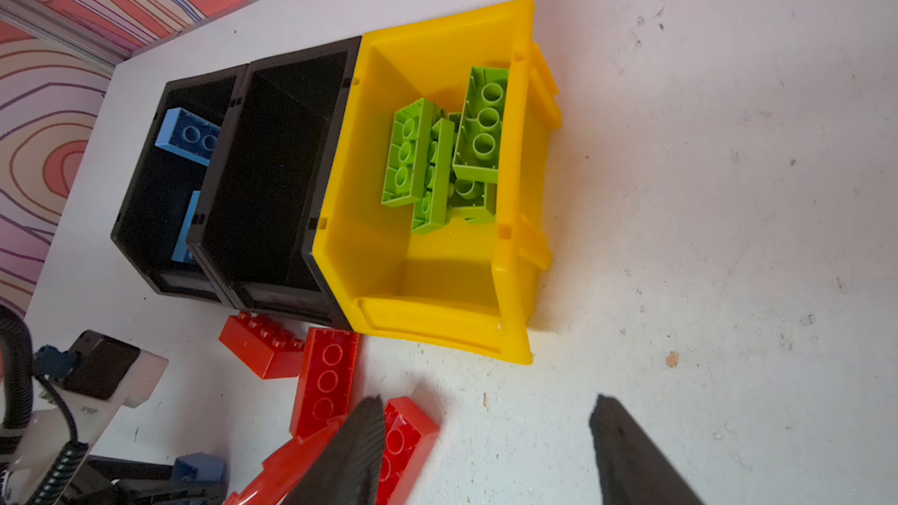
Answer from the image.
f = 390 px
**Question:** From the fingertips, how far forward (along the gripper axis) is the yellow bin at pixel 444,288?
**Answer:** About 15.5 centimeters

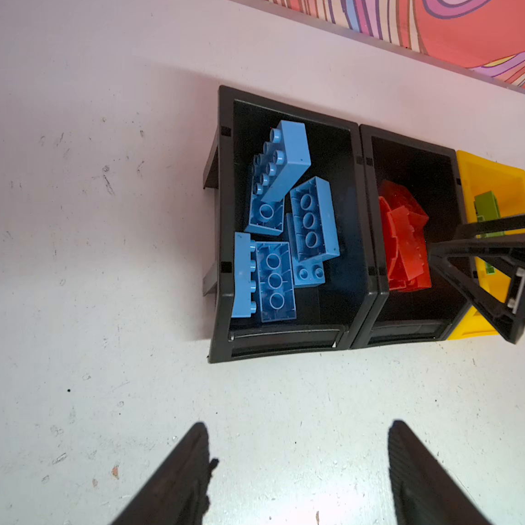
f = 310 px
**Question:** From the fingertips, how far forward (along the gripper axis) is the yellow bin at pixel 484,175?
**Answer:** About 29.0 centimeters

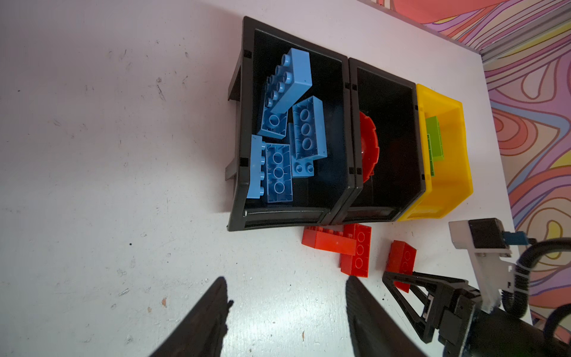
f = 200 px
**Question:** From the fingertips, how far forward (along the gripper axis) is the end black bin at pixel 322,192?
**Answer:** About 14.5 centimeters

